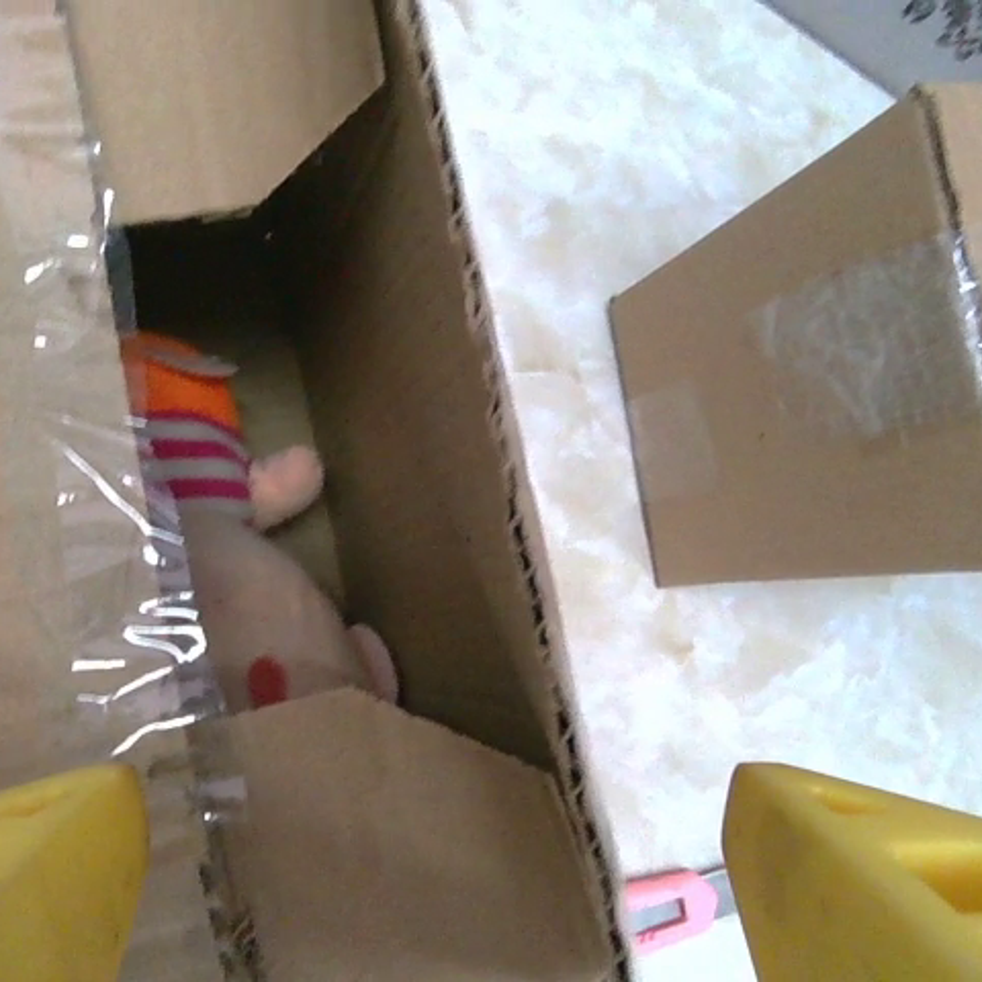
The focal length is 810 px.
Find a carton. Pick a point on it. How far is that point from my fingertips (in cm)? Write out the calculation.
Where the fingertips would meet: at (437, 803), depth ~ 9.3 cm
Carton: at (852, 369), depth ~ 24.3 cm
Forward = object depth - fingertip depth = 24.3 - 9.3 = 15.0 cm
Right of the fingertips ~ 12.7 cm
Down from the fingertips ~ -7.5 cm
Distance = sqrt(forward**2 + right**2 + down**2) = sqrt(15.0**2 + 12.7**2 + (-7.5)**2) = 21.0 cm
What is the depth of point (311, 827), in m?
0.143
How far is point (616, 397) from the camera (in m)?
0.364
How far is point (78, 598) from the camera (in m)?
0.133
